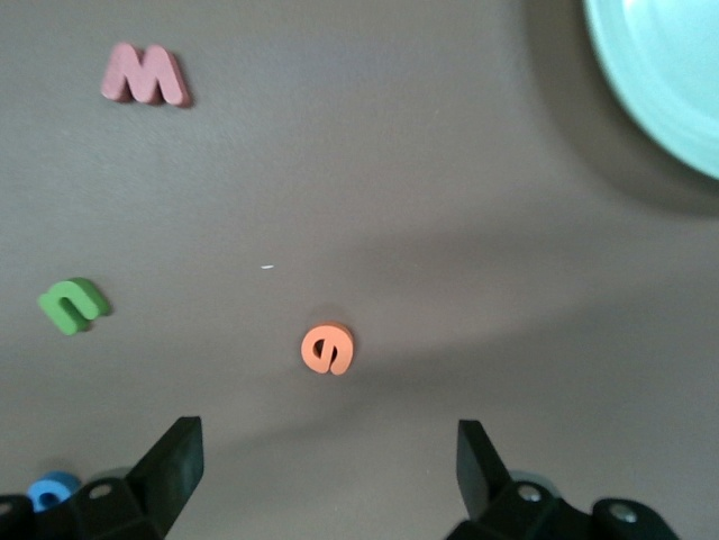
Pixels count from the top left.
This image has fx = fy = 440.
1. Is the blue plate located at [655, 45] positioned to the left or right of the gripper in this frame? Tell me briefly.
Right for the blue plate.
2. How far into the scene is the blue plate, counting from the camera? In centimeters, please. Tell me briefly.
Maybe 18.7 cm.
3. Relative to the claw's center line in the wrist camera, how far up or down is the blue plate? In centimeters, please. Tell me briefly.
Shift 15.4 cm up to line up.
